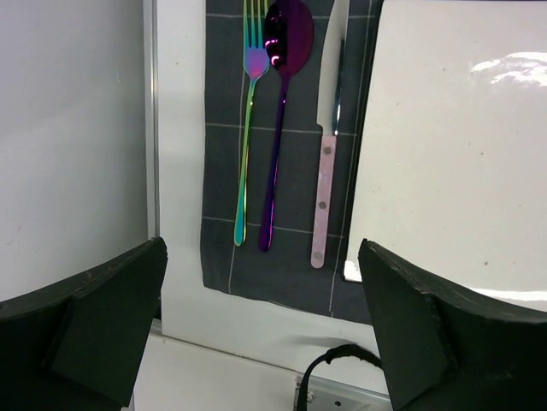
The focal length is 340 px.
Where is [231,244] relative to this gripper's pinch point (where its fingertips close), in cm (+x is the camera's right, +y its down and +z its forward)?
(-3.7, 1.9, 17.6)

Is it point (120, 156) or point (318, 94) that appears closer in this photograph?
point (318, 94)

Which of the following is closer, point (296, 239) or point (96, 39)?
point (296, 239)

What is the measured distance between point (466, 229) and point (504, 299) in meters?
0.063

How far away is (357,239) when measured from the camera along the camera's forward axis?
0.903 ft

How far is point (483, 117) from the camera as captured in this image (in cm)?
23.9

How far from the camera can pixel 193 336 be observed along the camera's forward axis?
369 millimetres

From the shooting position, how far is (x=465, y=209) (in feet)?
0.840

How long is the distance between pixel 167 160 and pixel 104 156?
116 millimetres

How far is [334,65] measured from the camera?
263 mm

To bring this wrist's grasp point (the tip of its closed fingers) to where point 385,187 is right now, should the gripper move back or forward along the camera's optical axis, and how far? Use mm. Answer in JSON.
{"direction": "forward", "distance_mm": 116}

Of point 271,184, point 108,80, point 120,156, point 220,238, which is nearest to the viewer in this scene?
point 271,184

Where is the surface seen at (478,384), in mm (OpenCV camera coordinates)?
(39, 35, 65)

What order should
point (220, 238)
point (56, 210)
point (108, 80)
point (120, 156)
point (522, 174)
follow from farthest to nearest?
point (120, 156) > point (108, 80) > point (56, 210) > point (220, 238) > point (522, 174)

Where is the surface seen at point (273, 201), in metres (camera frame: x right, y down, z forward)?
(-0.003, -0.004, 0.305)

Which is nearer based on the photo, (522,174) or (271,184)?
(522,174)

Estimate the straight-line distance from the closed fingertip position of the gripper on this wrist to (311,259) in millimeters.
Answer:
160

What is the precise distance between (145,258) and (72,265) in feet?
1.032

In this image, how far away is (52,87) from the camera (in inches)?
12.54

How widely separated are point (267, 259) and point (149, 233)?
182 millimetres

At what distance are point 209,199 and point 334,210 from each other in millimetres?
118

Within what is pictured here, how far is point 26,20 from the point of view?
11.31 inches

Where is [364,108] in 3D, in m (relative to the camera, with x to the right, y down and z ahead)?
(0.067, -0.074, 0.253)

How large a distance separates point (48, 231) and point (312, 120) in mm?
290

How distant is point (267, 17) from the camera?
0.808ft

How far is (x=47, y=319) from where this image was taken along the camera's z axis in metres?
0.072

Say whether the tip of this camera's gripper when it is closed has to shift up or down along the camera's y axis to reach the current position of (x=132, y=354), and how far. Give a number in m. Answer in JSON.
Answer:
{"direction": "down", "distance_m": 0.033}
